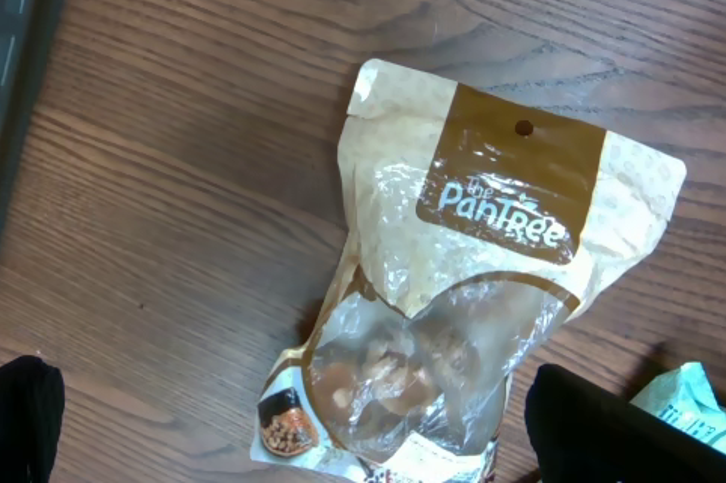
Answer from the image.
Input: fingertips to the mint-green packet under 7.2 in?
Output: No.
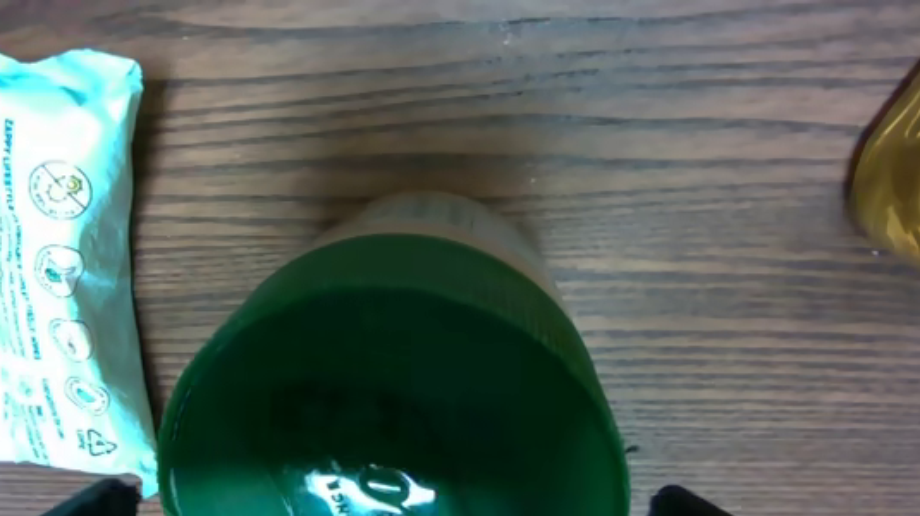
Input: fingertips to the green-lidded jar under 0.45 in?
Output: No.
